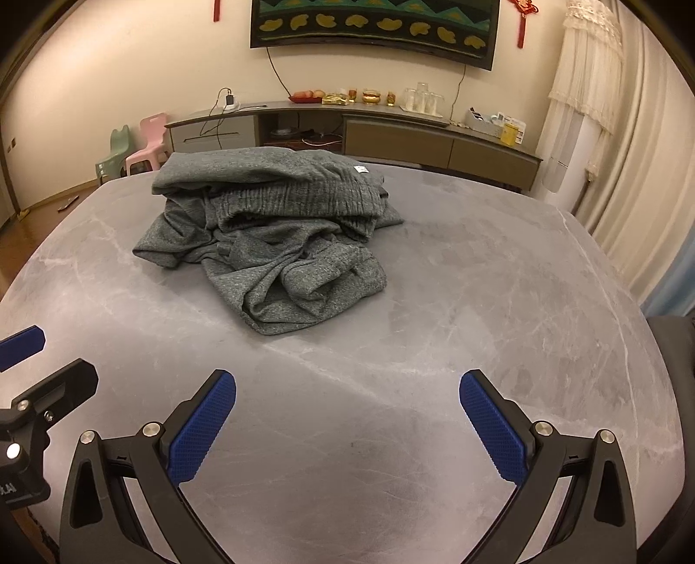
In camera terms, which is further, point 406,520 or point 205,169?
point 205,169

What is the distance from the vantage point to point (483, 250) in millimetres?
299

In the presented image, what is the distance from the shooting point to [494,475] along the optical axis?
13.8 cm

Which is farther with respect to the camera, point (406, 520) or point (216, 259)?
point (216, 259)

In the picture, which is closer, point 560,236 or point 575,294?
point 575,294

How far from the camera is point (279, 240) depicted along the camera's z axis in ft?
0.812

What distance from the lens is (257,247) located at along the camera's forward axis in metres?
0.233

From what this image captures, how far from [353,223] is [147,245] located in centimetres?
22.5

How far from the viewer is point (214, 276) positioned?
23.1cm

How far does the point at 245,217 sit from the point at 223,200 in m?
0.029

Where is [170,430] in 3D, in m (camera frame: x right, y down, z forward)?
(-0.054, 0.041, 0.061)

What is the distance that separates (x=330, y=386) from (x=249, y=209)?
0.566 ft

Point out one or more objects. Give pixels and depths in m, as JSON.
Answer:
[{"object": "grey marble table", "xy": [500, 295], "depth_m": 0.253}, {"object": "crumpled grey knit garment", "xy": [278, 243], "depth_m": 0.250}]

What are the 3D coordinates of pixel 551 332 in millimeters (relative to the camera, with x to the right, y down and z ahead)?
(216, 39, 223)

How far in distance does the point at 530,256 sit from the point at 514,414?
321 mm

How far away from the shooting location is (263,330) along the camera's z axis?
0.205 metres

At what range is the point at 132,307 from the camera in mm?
217

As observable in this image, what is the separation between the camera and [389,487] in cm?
13.7
